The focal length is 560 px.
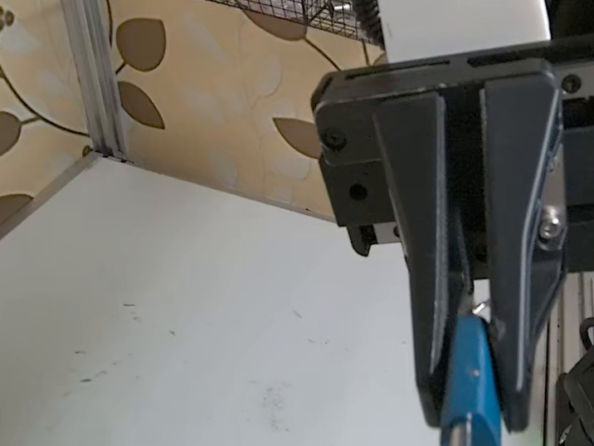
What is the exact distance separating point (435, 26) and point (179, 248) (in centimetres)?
66.9

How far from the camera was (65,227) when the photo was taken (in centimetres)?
82.9

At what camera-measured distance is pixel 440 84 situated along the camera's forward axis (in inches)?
5.98

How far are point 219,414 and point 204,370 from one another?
0.183 feet

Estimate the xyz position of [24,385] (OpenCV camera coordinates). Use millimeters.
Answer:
(-265, 154, 654)

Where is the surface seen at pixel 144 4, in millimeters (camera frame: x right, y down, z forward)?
(-201, -289, 845)

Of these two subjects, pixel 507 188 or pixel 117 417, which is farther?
pixel 117 417

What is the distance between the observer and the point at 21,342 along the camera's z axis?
2.274ft

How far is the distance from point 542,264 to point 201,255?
662 mm

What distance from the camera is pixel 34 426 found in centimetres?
62.0

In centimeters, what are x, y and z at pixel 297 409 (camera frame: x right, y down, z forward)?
(0.8, 18.7, 61.8)

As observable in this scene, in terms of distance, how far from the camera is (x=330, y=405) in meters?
0.620

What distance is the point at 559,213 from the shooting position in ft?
0.515

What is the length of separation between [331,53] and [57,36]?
0.381 m

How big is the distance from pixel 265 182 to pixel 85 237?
268 millimetres

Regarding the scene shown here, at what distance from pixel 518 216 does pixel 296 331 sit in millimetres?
587

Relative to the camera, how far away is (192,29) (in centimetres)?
83.6

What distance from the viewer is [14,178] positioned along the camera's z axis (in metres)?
0.857

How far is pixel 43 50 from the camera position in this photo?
84.3 cm

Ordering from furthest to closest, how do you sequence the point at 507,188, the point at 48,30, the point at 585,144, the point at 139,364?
the point at 48,30
the point at 139,364
the point at 585,144
the point at 507,188

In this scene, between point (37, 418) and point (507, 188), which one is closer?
point (507, 188)

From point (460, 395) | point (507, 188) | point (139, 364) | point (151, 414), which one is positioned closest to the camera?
point (460, 395)
